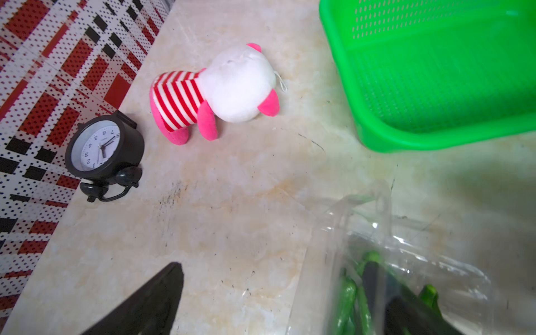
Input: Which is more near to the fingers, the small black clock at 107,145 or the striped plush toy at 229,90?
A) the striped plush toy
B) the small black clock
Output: A
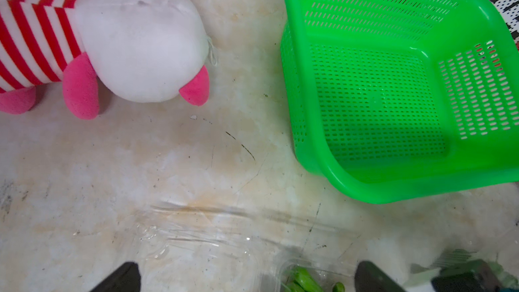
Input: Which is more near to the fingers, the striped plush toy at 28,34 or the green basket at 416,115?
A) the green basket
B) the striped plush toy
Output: B
